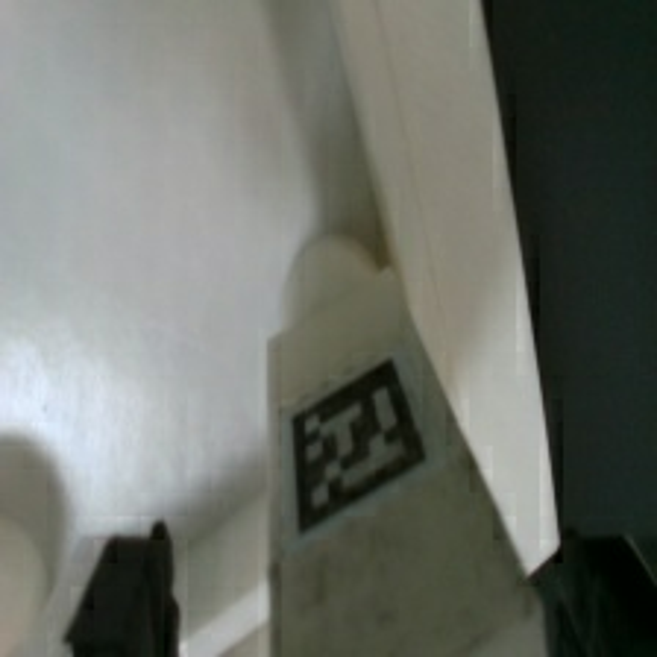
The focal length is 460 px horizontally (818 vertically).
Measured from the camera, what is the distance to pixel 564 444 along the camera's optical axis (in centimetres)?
15.7

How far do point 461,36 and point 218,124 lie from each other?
6.0 cm

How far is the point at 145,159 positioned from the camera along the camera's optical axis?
11.8cm

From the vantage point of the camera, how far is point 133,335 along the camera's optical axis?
12.7cm

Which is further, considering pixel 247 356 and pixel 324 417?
pixel 247 356

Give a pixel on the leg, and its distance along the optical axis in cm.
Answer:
(368,441), 7.6 cm

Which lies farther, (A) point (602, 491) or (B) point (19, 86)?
(A) point (602, 491)

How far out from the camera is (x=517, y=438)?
4.73 inches

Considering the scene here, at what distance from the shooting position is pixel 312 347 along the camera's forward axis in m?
0.10

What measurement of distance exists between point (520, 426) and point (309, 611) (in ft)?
0.26

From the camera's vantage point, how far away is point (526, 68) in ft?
0.42

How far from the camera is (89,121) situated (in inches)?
4.52

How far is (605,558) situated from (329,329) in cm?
5.6

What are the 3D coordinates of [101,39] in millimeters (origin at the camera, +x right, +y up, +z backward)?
(-55, 38, -111)

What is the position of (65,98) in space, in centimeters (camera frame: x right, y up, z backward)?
(-6.5, 3.1, -11.3)

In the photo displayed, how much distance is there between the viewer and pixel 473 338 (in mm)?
112

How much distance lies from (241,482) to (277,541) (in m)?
0.07

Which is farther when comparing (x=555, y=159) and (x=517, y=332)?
(x=555, y=159)
